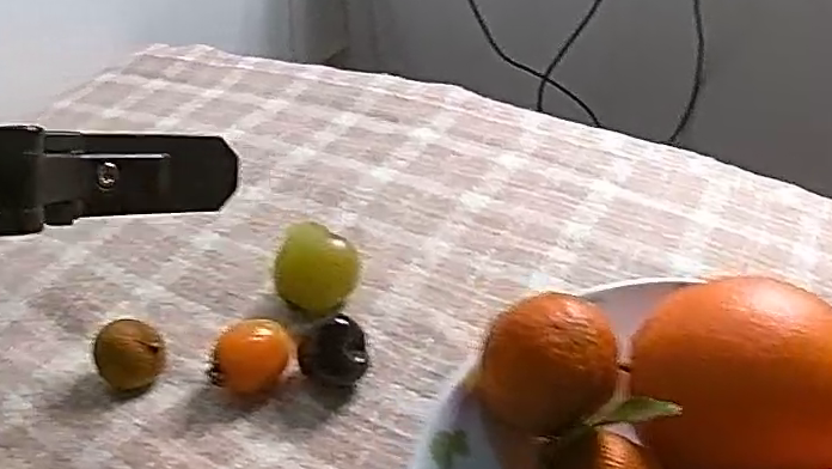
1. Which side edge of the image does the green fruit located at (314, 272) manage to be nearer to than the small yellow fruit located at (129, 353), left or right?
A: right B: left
A
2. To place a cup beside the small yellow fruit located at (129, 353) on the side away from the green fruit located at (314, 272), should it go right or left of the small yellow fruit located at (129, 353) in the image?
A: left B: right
A
